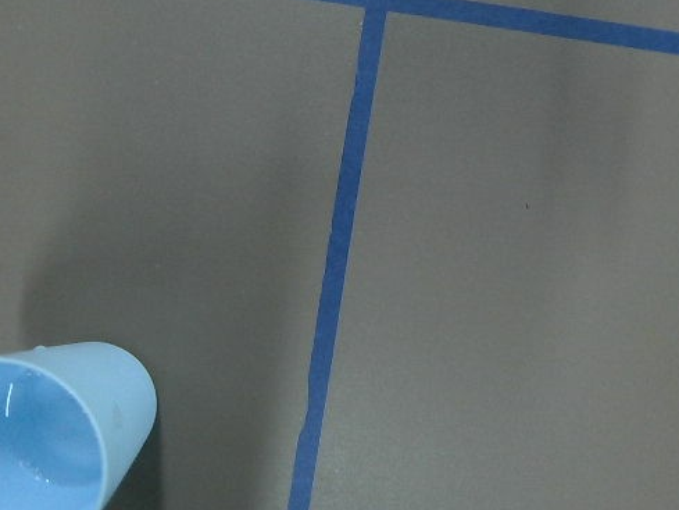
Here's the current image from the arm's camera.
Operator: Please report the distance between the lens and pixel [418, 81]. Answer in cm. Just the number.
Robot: 30
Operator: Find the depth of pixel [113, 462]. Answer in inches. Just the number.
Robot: 9
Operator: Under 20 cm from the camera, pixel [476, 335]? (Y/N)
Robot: N
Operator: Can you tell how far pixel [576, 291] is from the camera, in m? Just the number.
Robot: 0.30
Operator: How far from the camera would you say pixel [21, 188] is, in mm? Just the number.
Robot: 310
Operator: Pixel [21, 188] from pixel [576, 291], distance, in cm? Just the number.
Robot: 27
